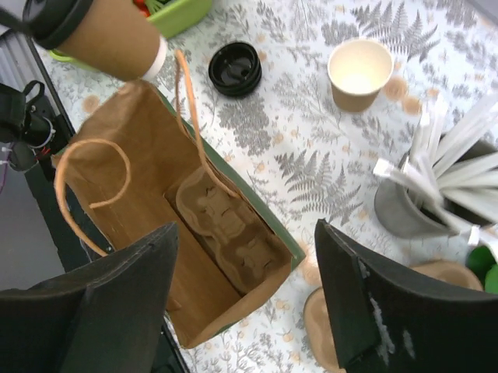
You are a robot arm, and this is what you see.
Question: If I drew a straight line from the coffee at x=105, y=32 to the cardboard cup carrier at x=225, y=225, how long would it be? Round it. Write numbers in words.
Answer: twenty-nine centimetres

Question: Which has the lower depth value, the coffee at x=105, y=32 or the cardboard cup carrier at x=225, y=225?
Answer: the coffee

Question: Depth-wise, which is further back, the point at x=222, y=341 or the point at x=75, y=92?
Answer: the point at x=75, y=92

